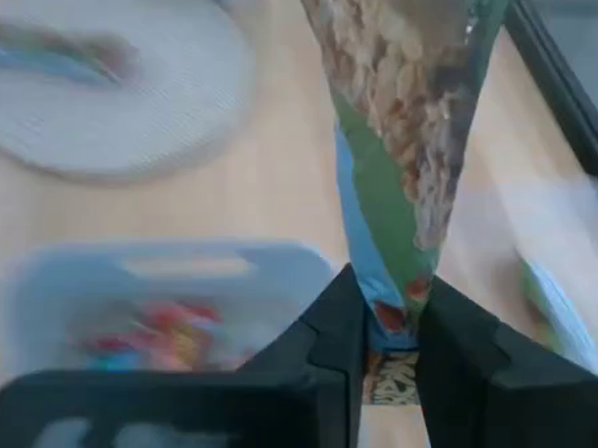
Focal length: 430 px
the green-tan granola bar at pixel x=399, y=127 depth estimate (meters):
0.067
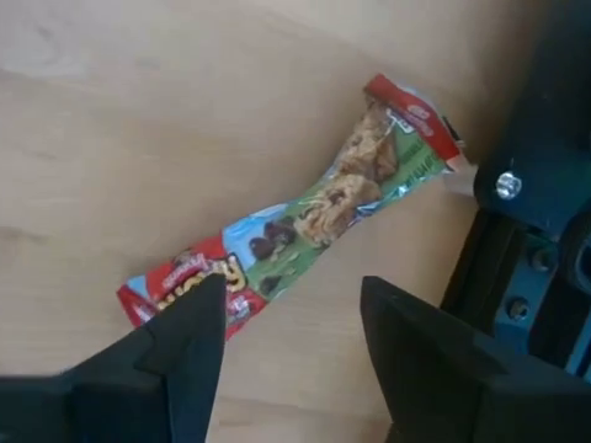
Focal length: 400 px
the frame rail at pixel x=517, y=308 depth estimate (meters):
0.145
